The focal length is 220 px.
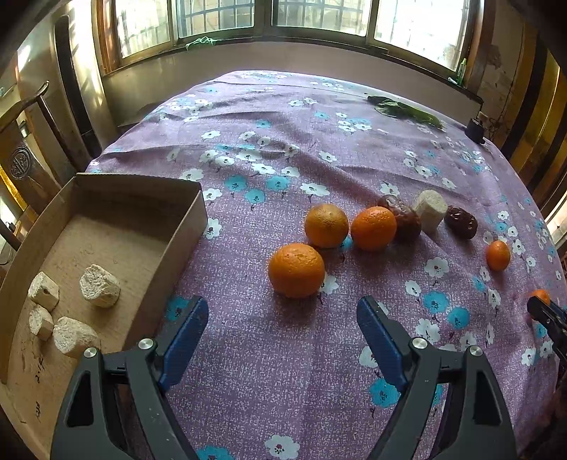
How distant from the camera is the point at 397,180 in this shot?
217 mm

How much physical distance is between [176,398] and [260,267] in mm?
109

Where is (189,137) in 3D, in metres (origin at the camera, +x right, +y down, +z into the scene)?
(-0.134, -0.145, 0.265)

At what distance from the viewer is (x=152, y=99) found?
1.16 metres

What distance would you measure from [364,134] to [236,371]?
325 mm

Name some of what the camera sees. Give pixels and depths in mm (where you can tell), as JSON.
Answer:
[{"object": "wooden chair", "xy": [20, 161]}, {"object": "cardboard box", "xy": [117, 226], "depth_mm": 164}, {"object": "big orange", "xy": [296, 270], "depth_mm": 124}]

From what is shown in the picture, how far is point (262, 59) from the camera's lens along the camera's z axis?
36.11 inches

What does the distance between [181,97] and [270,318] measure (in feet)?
1.51

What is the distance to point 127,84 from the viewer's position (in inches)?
40.81

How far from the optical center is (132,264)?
143 millimetres

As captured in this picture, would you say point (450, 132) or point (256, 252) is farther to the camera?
point (450, 132)

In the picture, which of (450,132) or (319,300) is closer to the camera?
(319,300)

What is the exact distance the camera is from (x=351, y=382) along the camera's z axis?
108 mm

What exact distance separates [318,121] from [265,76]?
0.33 metres

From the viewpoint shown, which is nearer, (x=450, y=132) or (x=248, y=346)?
(x=248, y=346)

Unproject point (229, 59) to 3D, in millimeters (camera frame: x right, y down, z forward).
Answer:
(-316, -1056, 926)

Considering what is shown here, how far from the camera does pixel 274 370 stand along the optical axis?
113 millimetres

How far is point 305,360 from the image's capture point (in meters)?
0.12
